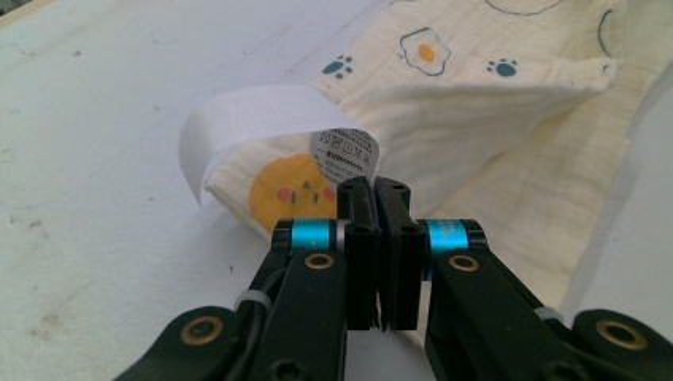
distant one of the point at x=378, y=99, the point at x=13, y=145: the point at x=13, y=145
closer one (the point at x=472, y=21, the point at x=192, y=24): the point at x=472, y=21
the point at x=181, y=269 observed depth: 14.7 centimeters
